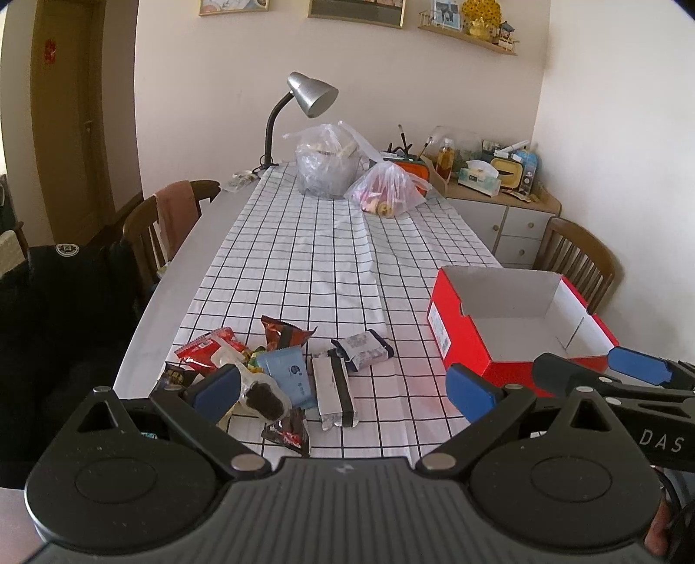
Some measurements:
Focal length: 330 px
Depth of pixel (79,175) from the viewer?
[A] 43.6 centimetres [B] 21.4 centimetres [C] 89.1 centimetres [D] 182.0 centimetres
[D] 182.0 centimetres
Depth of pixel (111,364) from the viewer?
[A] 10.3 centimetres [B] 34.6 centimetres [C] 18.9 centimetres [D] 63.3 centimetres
[D] 63.3 centimetres
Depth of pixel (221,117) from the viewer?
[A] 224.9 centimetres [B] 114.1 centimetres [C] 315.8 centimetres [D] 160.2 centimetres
[B] 114.1 centimetres
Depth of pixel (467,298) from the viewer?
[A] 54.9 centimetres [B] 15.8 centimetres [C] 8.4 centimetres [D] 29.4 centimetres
[A] 54.9 centimetres
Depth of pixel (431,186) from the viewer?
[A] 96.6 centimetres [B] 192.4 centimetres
[A] 96.6 centimetres
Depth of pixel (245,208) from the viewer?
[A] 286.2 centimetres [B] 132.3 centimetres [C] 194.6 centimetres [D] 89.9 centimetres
[D] 89.9 centimetres
